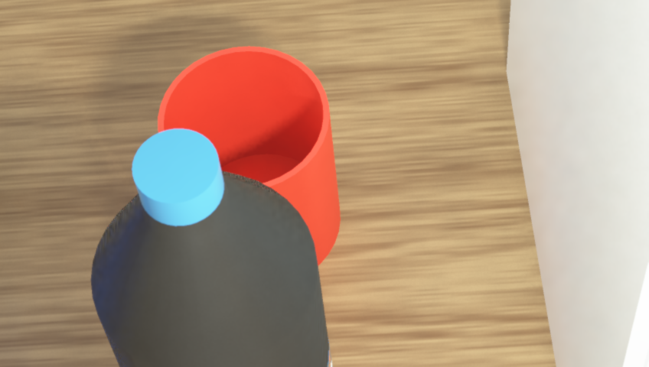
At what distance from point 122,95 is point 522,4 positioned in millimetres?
252

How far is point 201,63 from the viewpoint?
0.82 metres

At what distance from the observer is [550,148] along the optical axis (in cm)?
77.7

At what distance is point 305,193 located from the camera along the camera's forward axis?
0.81 m

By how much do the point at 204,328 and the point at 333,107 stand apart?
1.187ft

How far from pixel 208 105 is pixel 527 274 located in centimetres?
19.5

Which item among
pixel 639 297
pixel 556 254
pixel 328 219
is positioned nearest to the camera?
pixel 639 297

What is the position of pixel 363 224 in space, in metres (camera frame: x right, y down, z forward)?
(0.022, 0.023, 0.893)

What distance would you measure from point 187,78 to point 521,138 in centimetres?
19.5

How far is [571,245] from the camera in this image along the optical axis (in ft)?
2.43

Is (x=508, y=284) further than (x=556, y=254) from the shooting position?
Yes

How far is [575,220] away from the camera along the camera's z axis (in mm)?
719

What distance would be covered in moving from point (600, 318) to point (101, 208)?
33.9cm

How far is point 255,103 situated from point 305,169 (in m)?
0.09

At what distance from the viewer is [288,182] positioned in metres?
0.79

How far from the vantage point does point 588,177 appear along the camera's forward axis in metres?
0.67

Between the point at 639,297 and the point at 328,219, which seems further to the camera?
the point at 328,219

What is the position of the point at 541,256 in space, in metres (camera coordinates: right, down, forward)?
(0.116, 0.039, 0.859)

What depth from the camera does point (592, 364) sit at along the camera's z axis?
2.328 ft

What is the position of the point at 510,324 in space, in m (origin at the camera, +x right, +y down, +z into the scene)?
(0.099, 0.075, 0.857)

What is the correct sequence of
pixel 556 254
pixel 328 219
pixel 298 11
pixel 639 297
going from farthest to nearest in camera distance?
1. pixel 298 11
2. pixel 328 219
3. pixel 556 254
4. pixel 639 297

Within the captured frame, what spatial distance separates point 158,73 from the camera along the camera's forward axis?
0.95 meters

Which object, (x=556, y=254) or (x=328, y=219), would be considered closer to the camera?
(x=556, y=254)
